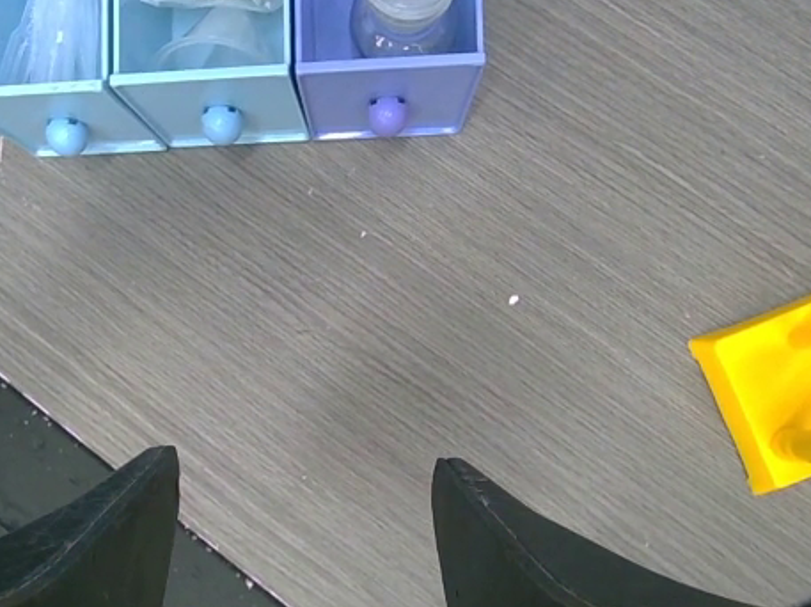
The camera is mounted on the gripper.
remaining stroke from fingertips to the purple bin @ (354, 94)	20.5 cm
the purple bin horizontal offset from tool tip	1.8 cm right
